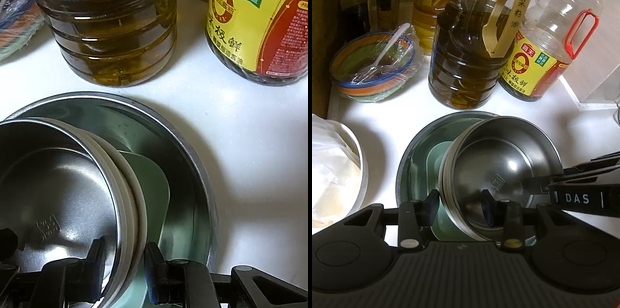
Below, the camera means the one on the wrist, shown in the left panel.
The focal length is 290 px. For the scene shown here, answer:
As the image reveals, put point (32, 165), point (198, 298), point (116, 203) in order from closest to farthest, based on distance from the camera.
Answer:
point (198, 298) < point (116, 203) < point (32, 165)

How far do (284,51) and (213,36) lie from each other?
68 mm

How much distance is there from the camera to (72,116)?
231 millimetres

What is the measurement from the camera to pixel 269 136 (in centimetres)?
24.6

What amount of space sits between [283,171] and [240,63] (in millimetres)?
98

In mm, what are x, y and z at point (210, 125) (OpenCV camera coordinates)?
(49, -25, 251)

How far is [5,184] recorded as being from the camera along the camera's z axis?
0.155m

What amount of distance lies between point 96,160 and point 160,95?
0.512 feet

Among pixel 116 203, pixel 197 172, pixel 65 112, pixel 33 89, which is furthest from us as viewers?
pixel 33 89

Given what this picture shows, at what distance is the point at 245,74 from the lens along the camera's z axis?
0.822ft

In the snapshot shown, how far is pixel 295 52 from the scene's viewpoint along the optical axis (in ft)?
0.669

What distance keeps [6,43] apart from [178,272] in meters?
0.265

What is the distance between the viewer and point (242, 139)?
246 millimetres

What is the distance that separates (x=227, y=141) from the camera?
246 mm

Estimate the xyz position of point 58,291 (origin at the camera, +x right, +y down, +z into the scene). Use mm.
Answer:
(-25, 37, 69)

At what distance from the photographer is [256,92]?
260 mm

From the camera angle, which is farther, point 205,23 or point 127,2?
point 205,23

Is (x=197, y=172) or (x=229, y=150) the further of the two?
(x=229, y=150)

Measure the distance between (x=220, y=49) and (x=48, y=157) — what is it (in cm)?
17.8

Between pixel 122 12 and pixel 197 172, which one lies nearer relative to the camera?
pixel 122 12

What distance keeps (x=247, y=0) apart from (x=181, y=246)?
179 mm

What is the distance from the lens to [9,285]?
71mm

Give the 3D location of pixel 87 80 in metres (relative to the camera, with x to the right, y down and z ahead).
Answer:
(-0.061, -0.070, 0.264)
